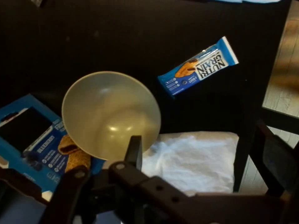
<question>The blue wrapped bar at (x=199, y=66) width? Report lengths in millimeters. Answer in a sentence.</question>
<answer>That'd be about 44 mm.</answer>
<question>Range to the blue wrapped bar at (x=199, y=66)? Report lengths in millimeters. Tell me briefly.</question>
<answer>Roughly 391 mm from the viewpoint.</answer>
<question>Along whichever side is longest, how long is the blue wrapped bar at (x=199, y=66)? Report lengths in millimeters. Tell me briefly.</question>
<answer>Roughly 132 mm.</answer>
